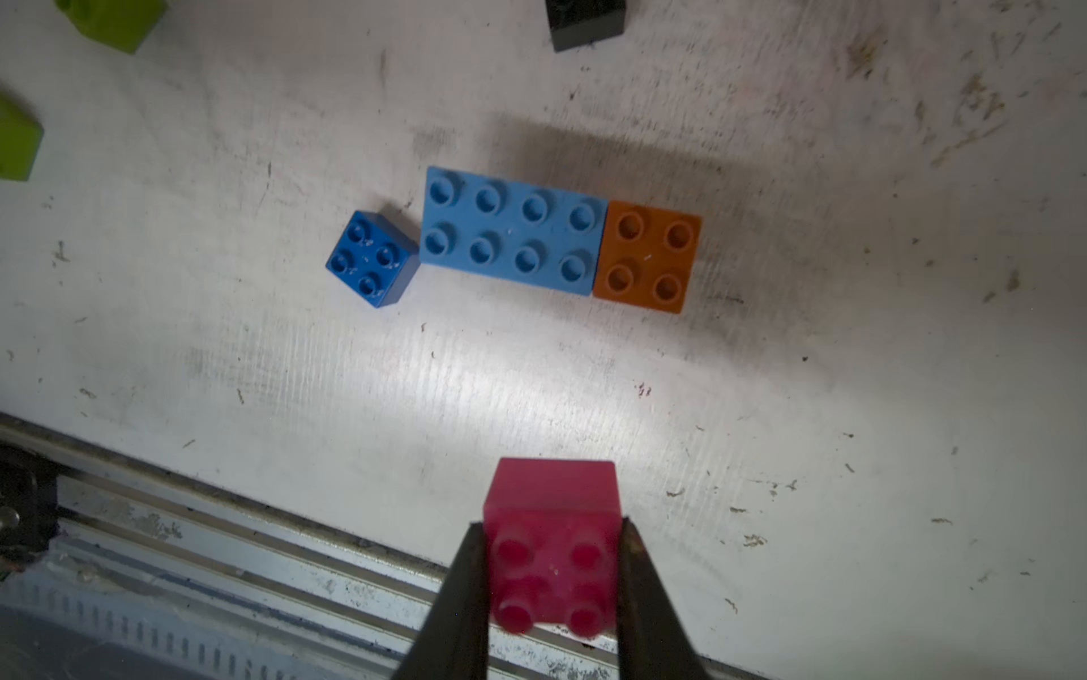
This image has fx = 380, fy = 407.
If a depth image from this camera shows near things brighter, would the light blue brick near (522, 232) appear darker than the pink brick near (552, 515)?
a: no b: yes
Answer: b: yes
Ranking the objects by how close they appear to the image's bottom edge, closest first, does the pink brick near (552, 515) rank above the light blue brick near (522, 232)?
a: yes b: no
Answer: a: yes
